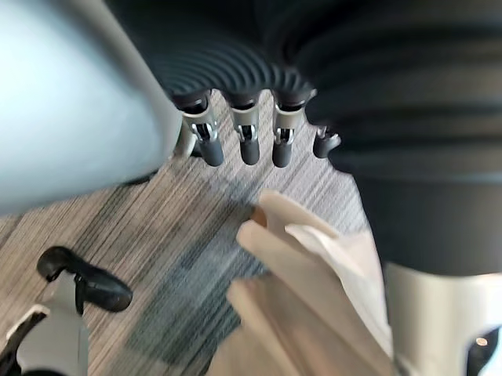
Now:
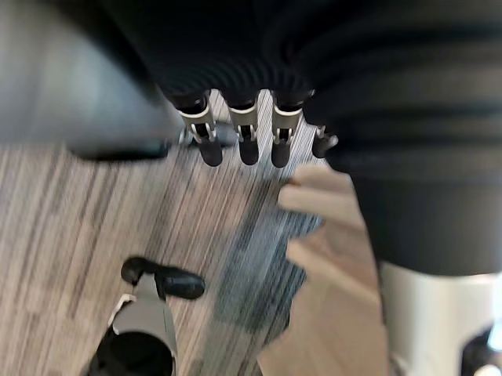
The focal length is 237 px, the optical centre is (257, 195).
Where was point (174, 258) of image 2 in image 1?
[106, 260]
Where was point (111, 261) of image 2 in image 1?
[31, 245]
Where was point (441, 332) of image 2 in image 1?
on the gripper
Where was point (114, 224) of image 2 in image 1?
[48, 204]
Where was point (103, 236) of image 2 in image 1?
[31, 215]
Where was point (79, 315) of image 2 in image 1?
out of view
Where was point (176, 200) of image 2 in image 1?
[128, 197]
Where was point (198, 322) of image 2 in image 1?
[111, 337]
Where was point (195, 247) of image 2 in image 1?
[134, 253]
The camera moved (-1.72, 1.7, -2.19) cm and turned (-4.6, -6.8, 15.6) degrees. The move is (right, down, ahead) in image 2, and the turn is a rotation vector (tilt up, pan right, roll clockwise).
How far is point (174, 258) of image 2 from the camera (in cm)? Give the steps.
Same point in image 1: (106, 260)
Lens distortion: small
Corrected for the turn = (106, 260) rotated by (4.6, 6.8, -15.6) degrees = (164, 268)
Shift in x = 164 - 174 = -10 px
Pixels from centre = 164 - 257 = -93 px
Depth = (focal length · move right - pixels from centre · move ahead) / shift = (237 · (-1.72) - (-93) · (-2.19)) / (-10) = (-407.64 - 203.67) / (-10) = -611.31 / (-10) = 61.1 cm
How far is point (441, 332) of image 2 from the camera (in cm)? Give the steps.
Same point in image 1: it moves with the camera, so can't triangulate
Depth ≈ 5.8 cm
